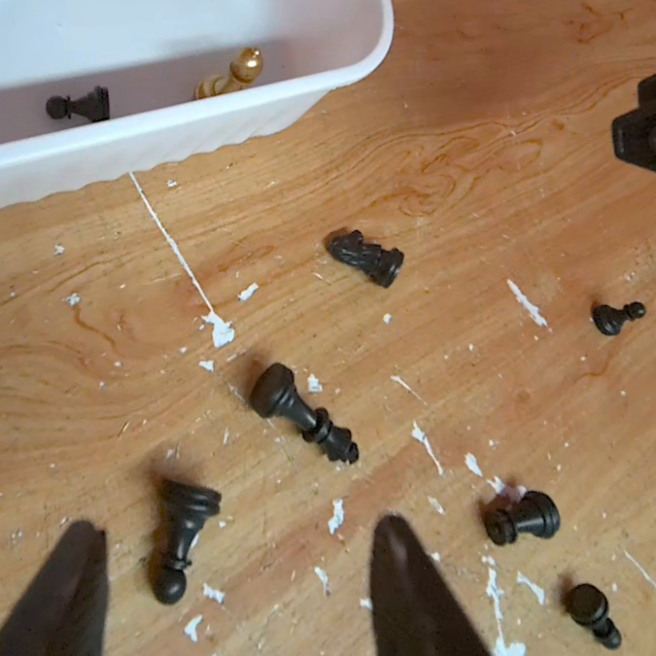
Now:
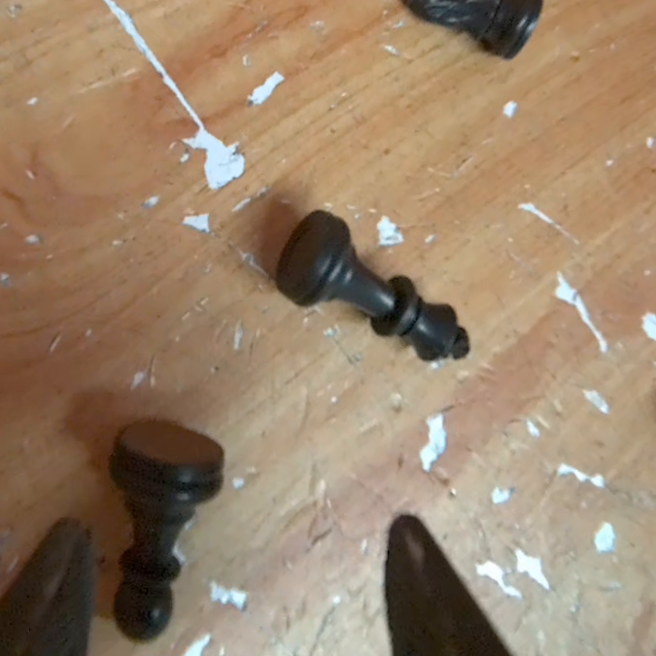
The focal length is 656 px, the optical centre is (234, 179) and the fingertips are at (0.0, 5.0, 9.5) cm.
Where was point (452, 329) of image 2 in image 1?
[348, 442]
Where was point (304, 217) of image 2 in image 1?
[267, 367]
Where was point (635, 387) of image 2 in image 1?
[460, 499]
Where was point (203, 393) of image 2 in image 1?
[205, 466]
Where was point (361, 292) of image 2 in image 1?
[298, 413]
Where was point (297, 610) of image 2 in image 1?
[253, 610]
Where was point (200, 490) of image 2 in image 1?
[211, 508]
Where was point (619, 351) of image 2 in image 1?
[450, 475]
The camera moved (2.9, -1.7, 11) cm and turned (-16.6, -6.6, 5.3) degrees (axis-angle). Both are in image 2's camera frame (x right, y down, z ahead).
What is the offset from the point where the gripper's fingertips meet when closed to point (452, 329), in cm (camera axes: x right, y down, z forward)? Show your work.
Match in image 1: (348, 442)
Lens distortion: small, but non-square pixels can throw off triangulation
Depth ≈ 14.1 cm
Right of the camera ≈ 4.7 cm
Down from the camera ≈ 3.0 cm
From the fingertips = (right, down, depth) - fingertips = (4.7, 3.0, 14.1) - (0.0, 5.0, 9.5) = (4.7, -2.0, 4.6) cm
Would the fingertips close on that exact spot? no
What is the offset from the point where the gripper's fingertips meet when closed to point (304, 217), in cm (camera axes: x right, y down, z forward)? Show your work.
Match in image 1: (267, 367)
Lens distortion: small, but non-square pixels can throw off triangulation
Depth ≈ 13.9 cm
Right of the camera = (x - centre x) × depth / focal length = (304 - 234) × 13.9 / 656 = 1.5 cm
Down from the camera = (y - centre y) × depth / focal length = (217 - 179) × 13.9 / 656 = 0.8 cm
From the fingertips = (right, down, depth) - fingertips = (1.5, 0.8, 13.9) - (0.0, 5.0, 9.5) = (1.5, -4.2, 4.4) cm
Would the fingertips close on that exact spot? no
